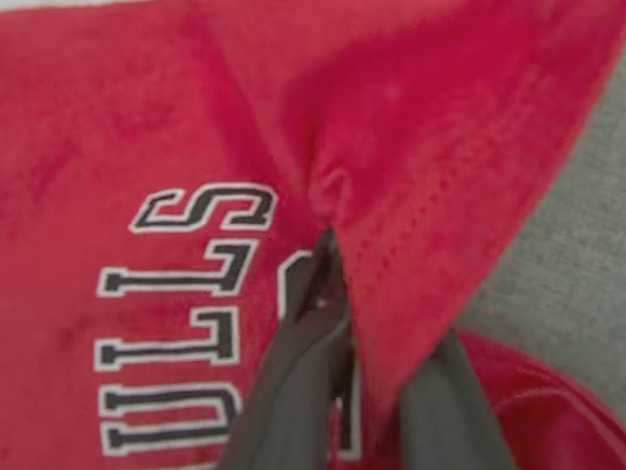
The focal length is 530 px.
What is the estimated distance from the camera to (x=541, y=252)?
0.10 m

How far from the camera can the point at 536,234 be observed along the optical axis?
0.10 m

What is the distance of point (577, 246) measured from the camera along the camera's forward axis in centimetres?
10.3

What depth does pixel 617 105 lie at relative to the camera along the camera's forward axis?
0.339ft

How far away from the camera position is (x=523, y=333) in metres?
0.10
